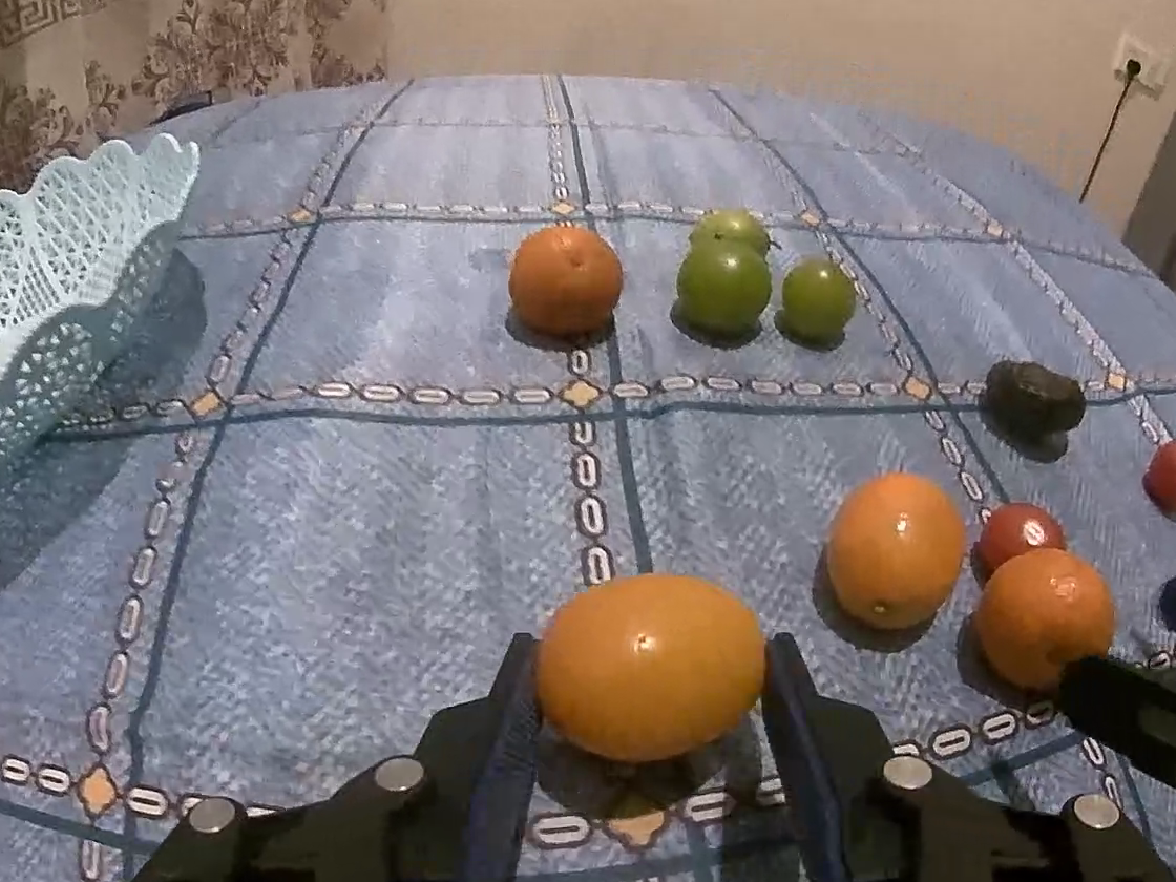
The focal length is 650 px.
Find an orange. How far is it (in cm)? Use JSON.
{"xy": [652, 667], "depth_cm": 10.4}
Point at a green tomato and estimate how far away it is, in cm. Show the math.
Location: (721, 278)
Edges: (677, 288), (771, 288)
Size in pixels = 771 − 677 = 94 px
Real size ≈ 3.3 cm
Distance from the camera = focal length × real size / size in pixels = 650 × 3.3 / 94 = 22.8 cm
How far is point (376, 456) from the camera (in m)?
0.172
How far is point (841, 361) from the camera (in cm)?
23.1
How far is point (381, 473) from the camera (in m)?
0.169
